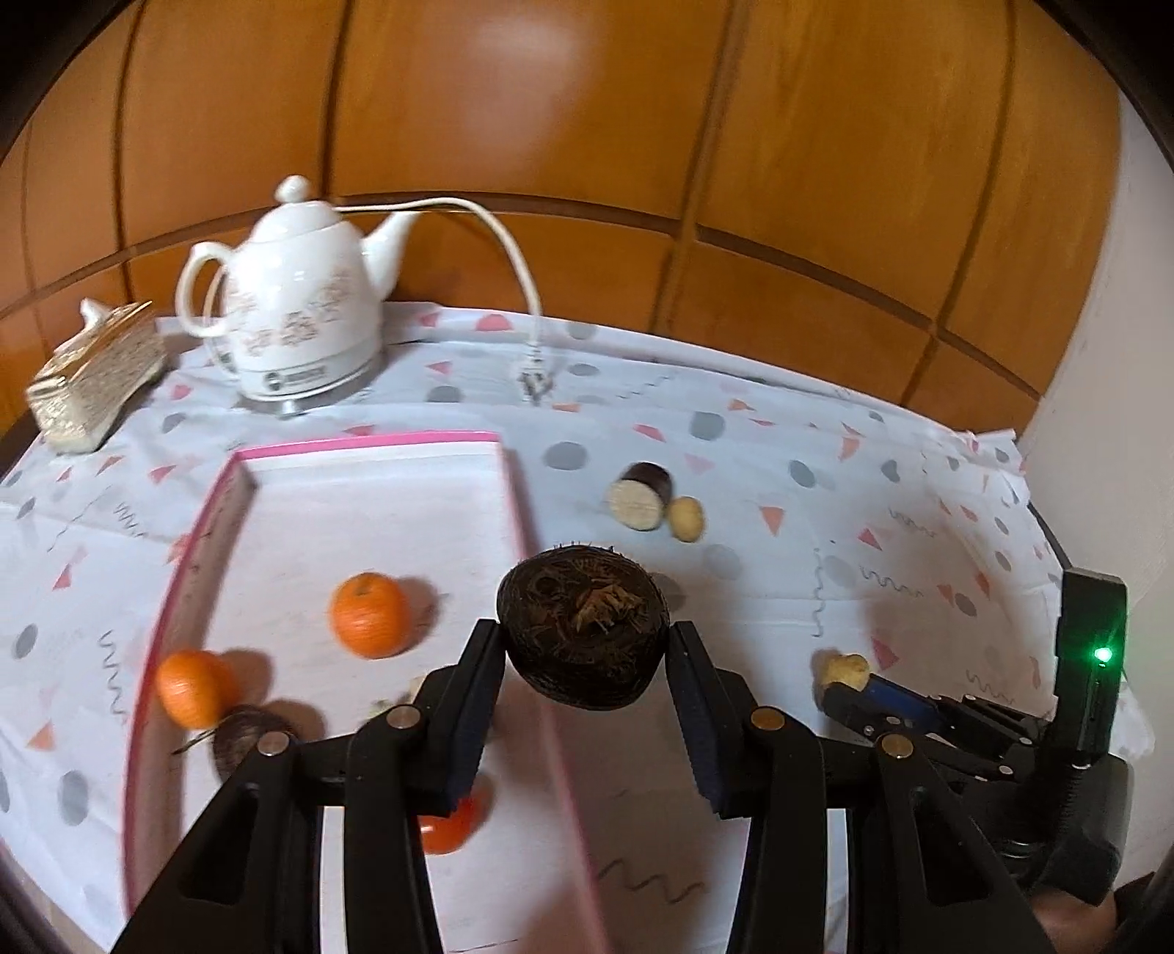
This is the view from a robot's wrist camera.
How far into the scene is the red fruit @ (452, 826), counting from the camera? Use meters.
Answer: Approximately 0.125m.
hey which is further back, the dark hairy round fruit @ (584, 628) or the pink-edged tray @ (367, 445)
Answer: It's the pink-edged tray.
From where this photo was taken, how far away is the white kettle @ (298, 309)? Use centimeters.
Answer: The white kettle @ (298, 309) sits about 27.0cm away.
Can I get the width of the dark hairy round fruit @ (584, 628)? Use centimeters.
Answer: It's about 4.5cm across.
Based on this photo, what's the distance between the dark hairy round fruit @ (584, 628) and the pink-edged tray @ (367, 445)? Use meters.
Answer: approx 0.216m
